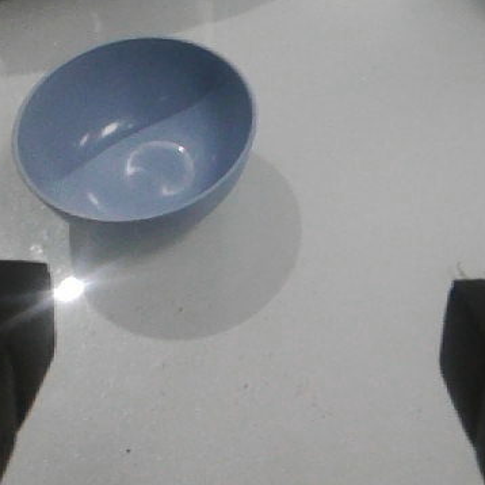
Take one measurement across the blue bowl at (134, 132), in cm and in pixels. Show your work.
Actual size ~ 13.3 cm
Opposite edges: (15, 130), (254, 130)
Size in the image = 254 - 15 = 239 px
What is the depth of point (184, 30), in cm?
49.9
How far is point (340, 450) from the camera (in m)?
0.317
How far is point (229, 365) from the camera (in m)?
0.343
